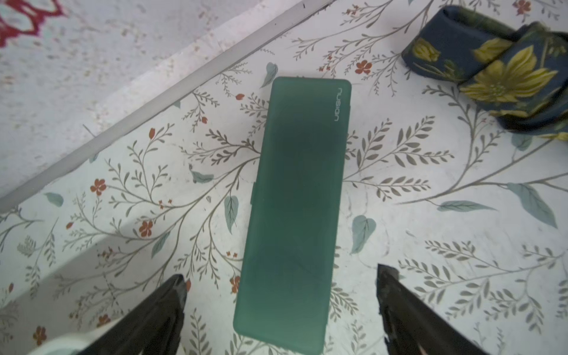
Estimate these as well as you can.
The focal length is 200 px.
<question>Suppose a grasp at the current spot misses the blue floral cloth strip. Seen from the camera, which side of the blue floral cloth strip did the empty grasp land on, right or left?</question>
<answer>Left</answer>
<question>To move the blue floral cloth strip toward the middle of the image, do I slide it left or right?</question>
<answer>Left</answer>
